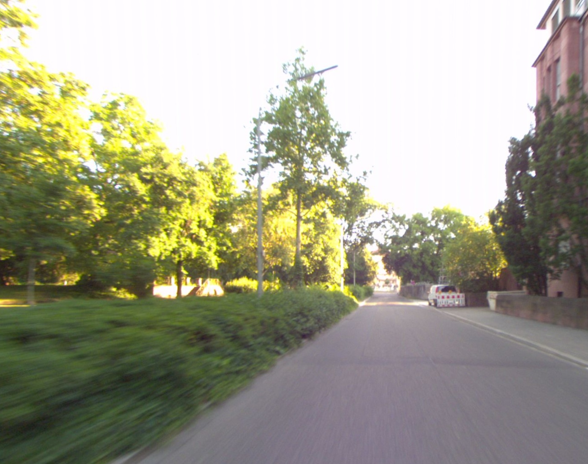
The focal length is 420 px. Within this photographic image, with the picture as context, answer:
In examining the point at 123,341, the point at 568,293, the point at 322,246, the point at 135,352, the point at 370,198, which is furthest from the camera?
the point at 370,198

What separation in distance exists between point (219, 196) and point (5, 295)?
19521mm

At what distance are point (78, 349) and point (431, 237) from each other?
7489 cm

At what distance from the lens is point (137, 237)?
3131cm

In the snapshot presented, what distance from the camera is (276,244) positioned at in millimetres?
37109

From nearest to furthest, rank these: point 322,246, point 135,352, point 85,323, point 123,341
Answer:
point 135,352 < point 123,341 < point 85,323 < point 322,246

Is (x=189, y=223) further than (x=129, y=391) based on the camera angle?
Yes

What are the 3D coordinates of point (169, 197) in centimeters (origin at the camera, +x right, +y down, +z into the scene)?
(-813, -214, 3216)

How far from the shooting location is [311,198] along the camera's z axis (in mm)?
24518

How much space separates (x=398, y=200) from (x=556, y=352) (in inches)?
2397

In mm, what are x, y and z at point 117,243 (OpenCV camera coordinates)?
(-12401, 1144, 34312)

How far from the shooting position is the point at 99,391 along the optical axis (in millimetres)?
4850

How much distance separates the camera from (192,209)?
104ft

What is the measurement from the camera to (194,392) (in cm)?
552

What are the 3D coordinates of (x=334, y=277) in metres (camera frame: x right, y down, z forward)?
(5.31, 5.68, 51.21)

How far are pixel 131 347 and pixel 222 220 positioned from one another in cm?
3446

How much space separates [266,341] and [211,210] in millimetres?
26455

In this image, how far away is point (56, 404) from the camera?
4.08m

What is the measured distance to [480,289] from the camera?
33.4 metres

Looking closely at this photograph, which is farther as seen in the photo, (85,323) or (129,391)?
(85,323)

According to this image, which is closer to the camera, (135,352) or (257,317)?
(135,352)

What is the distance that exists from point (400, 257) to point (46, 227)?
216 ft

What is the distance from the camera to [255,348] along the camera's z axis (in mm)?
8311
